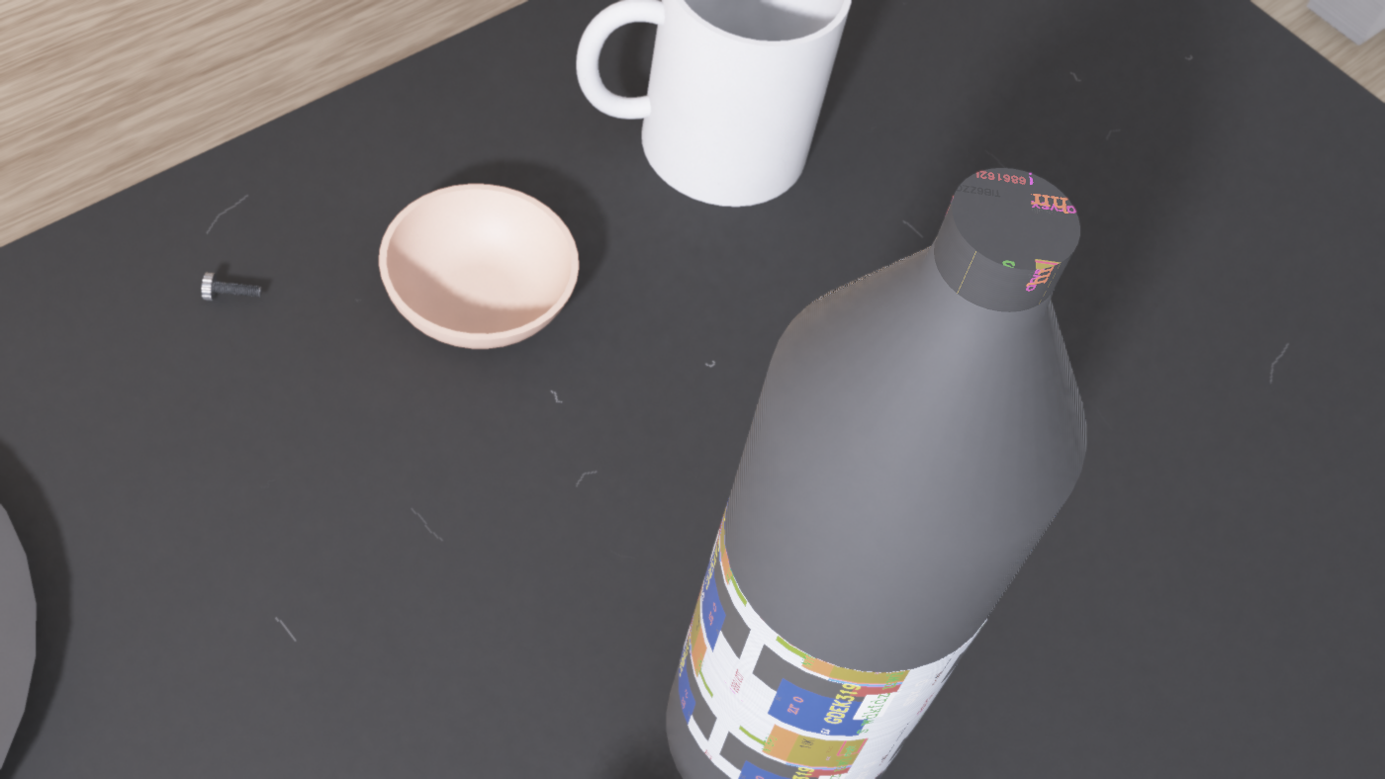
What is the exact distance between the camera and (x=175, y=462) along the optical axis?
638mm

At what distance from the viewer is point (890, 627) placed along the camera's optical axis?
0.43 m

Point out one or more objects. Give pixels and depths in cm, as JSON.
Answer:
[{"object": "bottle", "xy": [885, 496], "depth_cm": 38.7}, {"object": "mug", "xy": [724, 90], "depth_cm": 69.1}]

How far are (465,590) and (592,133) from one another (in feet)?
0.84

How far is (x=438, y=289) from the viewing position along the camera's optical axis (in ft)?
2.29

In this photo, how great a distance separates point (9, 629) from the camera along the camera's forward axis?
572 mm

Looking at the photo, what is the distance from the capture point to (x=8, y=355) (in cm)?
65.5

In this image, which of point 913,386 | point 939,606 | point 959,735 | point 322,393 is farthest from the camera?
point 322,393

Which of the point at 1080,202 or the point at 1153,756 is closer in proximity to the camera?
the point at 1153,756

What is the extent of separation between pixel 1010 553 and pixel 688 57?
352 millimetres

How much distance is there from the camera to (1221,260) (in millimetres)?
777

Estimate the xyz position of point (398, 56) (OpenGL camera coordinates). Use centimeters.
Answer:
(-14.8, 16.7, -77.7)

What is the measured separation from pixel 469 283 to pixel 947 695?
0.913ft

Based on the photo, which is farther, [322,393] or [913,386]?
[322,393]

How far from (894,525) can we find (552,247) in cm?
34.7

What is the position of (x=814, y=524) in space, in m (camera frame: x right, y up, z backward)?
(0.032, -0.035, -0.406)

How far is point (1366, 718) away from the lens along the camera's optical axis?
2.113 feet

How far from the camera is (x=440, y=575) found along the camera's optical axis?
0.62 m
